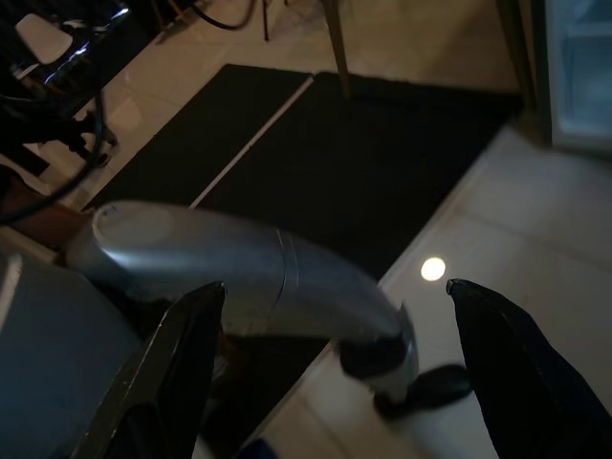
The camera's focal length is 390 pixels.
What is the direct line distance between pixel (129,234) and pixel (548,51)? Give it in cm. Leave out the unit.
76.8
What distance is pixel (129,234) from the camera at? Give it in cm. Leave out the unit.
24.0
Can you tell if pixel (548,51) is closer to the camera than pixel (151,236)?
no
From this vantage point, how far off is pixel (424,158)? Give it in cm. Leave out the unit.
90.8
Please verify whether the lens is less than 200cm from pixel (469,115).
yes
